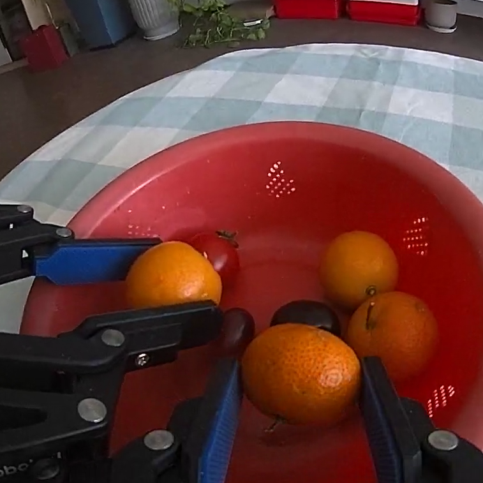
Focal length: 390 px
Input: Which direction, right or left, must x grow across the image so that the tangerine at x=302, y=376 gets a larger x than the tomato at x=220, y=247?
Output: Right
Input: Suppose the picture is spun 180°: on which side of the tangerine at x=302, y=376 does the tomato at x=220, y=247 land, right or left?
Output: Right
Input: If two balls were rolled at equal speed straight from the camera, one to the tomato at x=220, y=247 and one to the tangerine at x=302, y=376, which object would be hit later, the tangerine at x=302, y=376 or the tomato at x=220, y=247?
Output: The tomato
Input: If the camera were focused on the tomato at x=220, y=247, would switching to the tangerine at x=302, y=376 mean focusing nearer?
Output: Yes
